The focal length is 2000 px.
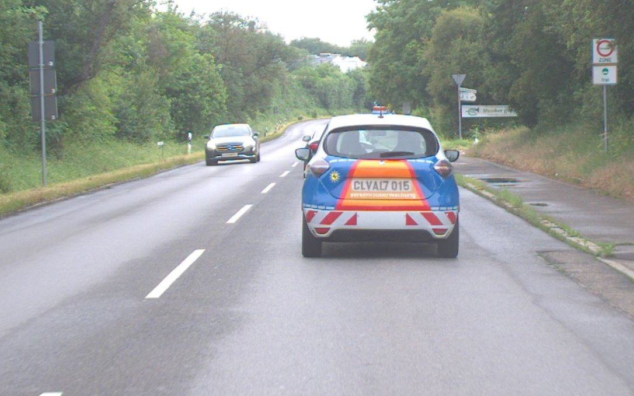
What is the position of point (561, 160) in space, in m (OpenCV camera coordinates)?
(6.21, -0.96, 50.54)

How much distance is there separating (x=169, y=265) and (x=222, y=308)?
4.72 m

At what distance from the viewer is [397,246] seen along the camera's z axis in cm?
2089

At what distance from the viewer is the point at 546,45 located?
57812 millimetres

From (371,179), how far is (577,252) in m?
3.65

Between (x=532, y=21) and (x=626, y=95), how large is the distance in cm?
1401

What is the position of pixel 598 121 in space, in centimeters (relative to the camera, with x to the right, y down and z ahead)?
(796, -215, 5642)

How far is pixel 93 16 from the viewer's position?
66352 mm

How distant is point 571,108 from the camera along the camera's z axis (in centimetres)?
5782

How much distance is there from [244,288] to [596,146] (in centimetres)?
3245

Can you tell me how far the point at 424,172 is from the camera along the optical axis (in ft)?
67.1

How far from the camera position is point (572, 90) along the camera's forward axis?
59.5 metres

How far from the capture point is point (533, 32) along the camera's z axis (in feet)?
192

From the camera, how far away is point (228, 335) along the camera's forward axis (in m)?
14.2

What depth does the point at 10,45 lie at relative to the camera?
5876cm

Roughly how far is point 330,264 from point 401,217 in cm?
87

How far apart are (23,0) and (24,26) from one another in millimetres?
1780

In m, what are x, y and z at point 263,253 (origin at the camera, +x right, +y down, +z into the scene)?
(-0.59, 0.61, 22.19)
